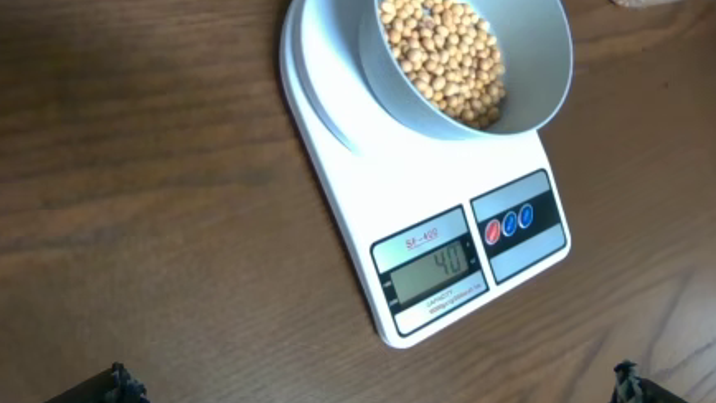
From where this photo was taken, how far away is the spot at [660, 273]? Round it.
Roughly 41cm.
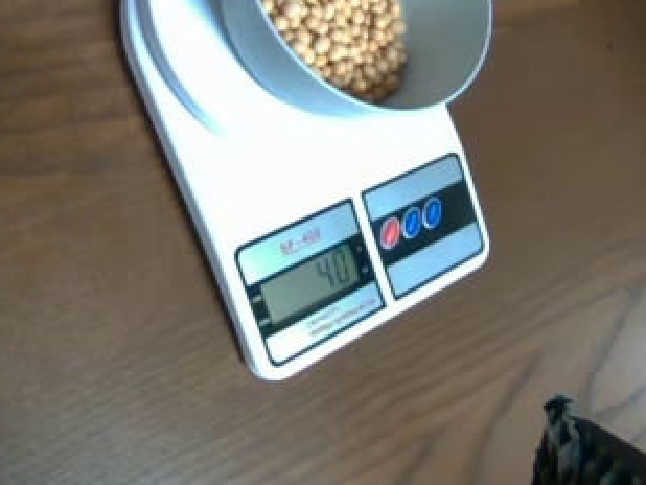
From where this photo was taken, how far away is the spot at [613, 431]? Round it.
Roughly 43cm.
